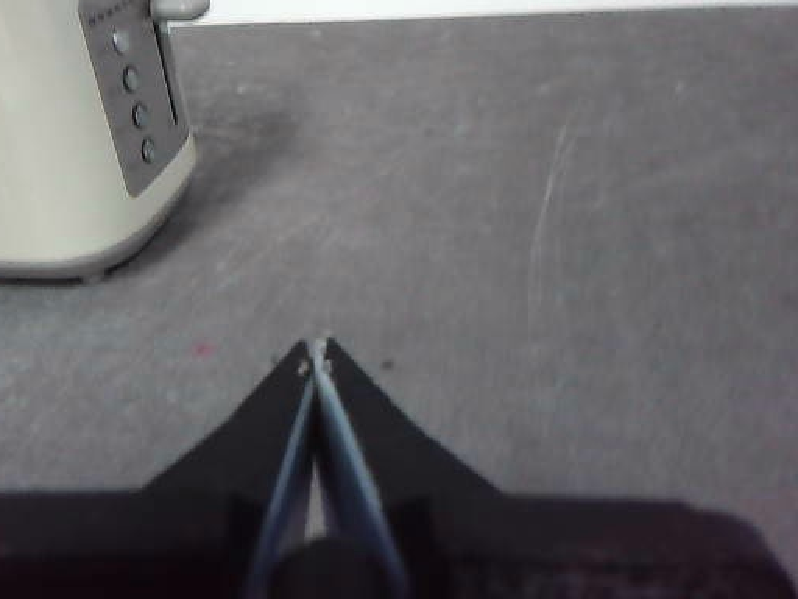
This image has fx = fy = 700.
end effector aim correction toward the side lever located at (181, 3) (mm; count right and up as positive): -72, +45
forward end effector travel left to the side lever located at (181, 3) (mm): 286
